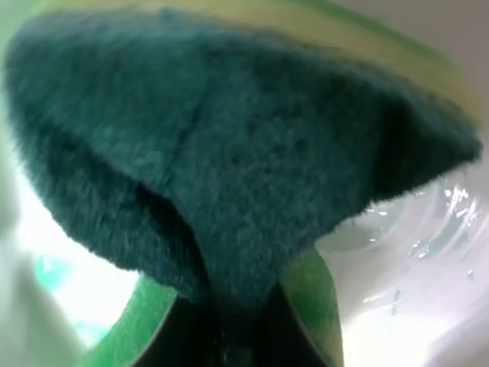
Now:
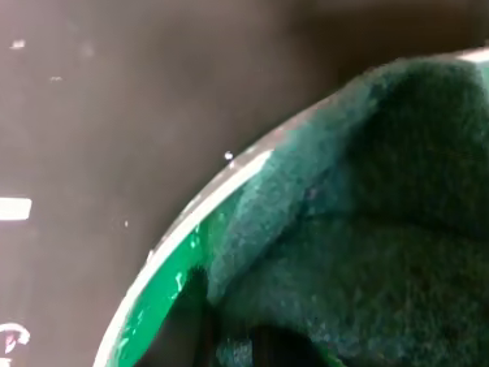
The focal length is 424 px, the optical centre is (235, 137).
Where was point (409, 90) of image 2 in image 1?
moved
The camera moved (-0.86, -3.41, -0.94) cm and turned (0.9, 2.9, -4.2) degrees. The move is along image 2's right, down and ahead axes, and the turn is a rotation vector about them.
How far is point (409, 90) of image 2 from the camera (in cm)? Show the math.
Same point in image 1: it moved, so can't triangulate
Depth ~ 8.0 cm
